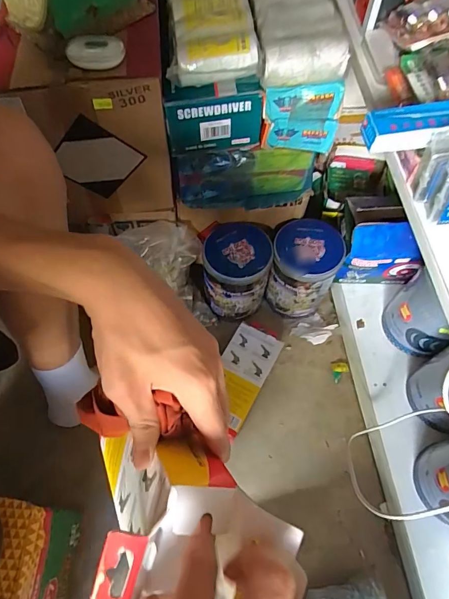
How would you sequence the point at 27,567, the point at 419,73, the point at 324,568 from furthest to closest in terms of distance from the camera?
the point at 324,568 > the point at 419,73 > the point at 27,567

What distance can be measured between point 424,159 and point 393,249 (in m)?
0.226

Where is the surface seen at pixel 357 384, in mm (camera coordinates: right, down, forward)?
(219, 148, 678)

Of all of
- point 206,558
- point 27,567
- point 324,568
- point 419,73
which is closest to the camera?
point 206,558

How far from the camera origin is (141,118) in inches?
18.90

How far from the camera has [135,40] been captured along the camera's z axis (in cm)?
50.9

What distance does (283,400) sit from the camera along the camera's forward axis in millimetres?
703

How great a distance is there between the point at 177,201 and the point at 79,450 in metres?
0.448

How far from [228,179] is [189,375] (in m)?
0.423

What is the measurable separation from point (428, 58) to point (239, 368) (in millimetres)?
480

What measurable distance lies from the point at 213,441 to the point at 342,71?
1.406 feet

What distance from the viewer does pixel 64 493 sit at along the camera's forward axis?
613mm

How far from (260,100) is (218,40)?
0.078 metres

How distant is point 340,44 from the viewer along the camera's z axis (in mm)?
445

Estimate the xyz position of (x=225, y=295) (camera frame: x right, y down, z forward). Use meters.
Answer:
(-0.005, -0.003, 0.677)

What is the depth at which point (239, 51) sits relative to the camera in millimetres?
451

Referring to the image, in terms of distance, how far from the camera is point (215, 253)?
2.103ft

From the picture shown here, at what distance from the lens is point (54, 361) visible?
506mm

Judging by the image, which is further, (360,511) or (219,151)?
(360,511)

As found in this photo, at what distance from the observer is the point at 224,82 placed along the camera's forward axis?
46.9 centimetres

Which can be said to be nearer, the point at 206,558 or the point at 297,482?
the point at 206,558

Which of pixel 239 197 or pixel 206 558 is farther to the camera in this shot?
pixel 239 197

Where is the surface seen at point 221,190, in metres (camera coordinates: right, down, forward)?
(-0.011, -0.165, 0.610)
